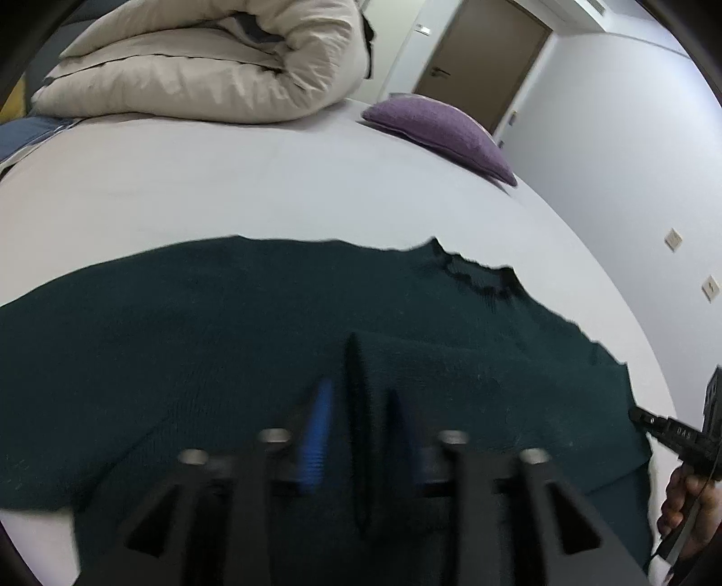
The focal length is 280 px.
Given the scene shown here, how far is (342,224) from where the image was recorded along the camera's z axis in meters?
0.232

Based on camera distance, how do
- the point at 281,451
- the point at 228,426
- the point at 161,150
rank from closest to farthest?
the point at 281,451 < the point at 228,426 < the point at 161,150

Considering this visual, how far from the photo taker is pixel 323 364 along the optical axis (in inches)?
5.33

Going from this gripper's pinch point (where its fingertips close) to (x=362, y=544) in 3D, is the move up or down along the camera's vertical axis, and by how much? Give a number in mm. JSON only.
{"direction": "down", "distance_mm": 64}

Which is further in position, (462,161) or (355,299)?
(462,161)

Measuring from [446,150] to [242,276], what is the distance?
25.88 inches

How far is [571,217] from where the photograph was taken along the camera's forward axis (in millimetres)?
1439

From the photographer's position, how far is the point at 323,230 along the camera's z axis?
21.7 centimetres

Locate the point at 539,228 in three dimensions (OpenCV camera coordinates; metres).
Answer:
(0.398, -0.184, 0.503)

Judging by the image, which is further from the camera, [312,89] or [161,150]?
[312,89]

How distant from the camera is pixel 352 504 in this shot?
0.098m

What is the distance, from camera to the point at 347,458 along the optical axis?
4.39 inches

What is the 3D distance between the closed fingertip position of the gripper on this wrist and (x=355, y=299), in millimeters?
60

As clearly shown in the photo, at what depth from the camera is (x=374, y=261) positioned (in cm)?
20.1

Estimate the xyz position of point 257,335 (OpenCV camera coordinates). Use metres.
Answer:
(-0.052, 0.012, 0.132)

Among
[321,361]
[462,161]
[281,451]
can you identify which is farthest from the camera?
[462,161]

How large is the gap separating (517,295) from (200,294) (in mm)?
269

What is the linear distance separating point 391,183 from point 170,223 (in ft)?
0.896

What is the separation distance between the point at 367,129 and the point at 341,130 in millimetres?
114

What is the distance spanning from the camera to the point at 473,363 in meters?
0.158

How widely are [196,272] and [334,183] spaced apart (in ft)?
0.652

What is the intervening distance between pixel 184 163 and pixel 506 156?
284.1 cm

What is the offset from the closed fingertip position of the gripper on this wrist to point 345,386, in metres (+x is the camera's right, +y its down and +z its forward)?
(-0.007, 0.002, 0.001)

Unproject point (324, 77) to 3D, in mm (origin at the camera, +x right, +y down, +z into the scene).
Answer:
(-54, -350, 303)

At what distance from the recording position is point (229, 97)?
0.998 ft

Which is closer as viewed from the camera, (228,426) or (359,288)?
(228,426)

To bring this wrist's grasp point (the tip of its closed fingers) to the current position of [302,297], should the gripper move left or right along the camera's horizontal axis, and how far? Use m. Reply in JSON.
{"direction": "left", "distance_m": 0.034}
